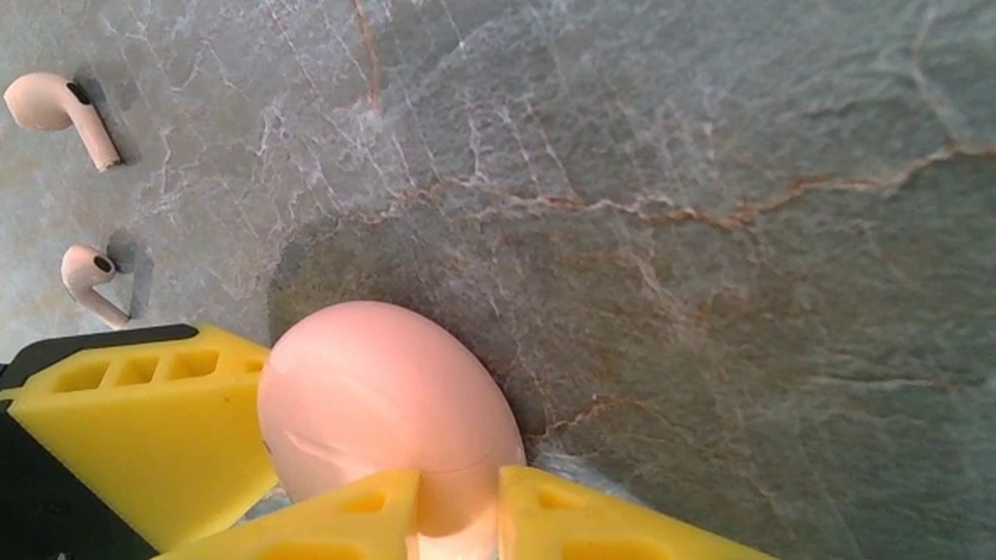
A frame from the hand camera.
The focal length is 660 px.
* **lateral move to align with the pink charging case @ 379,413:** left: 1.2 cm
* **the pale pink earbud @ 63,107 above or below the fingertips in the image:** above
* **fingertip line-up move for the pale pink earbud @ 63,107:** left: 10.4 cm / up: 3.1 cm
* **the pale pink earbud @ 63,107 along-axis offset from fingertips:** 10.0 cm
